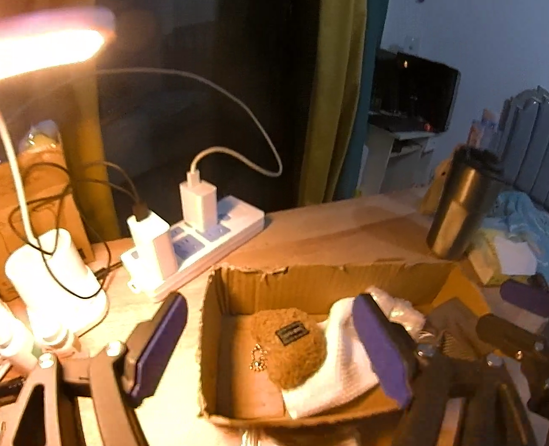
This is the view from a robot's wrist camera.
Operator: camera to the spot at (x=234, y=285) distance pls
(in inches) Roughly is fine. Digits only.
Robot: 9
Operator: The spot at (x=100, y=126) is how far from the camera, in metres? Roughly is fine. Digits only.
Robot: 0.29
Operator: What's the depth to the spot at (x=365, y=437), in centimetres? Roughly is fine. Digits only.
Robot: 15
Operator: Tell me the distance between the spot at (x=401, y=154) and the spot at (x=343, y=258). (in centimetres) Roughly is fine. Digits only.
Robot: 109
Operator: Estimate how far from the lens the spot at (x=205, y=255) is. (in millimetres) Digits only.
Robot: 285
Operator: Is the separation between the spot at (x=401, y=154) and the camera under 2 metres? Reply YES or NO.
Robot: YES
